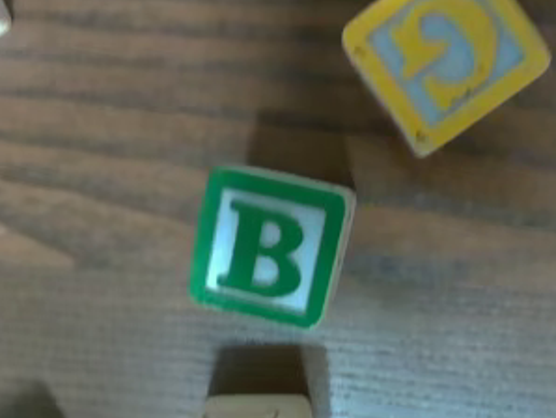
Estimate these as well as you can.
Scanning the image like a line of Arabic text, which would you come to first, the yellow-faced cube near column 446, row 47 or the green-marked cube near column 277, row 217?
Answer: the yellow-faced cube
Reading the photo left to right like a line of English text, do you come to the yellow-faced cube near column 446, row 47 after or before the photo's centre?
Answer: after
